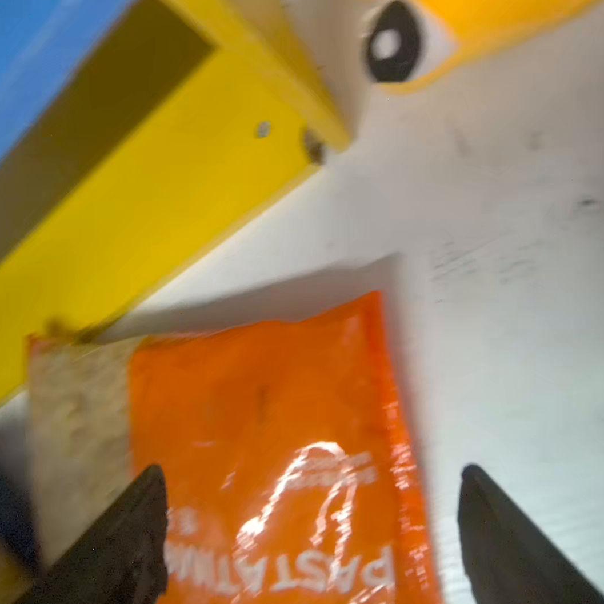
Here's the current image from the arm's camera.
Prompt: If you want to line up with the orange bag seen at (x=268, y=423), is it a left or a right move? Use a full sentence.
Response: With the gripper as reference, the orange bag seen at (x=268, y=423) sits to the left.

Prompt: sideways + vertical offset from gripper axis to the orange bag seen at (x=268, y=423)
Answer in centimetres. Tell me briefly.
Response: Go 2.0cm left and 5.7cm down.

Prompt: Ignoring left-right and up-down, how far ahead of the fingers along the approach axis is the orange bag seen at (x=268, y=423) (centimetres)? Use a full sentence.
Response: To be level with the orange bag seen at (x=268, y=423), the gripper must still advance 6.9cm.

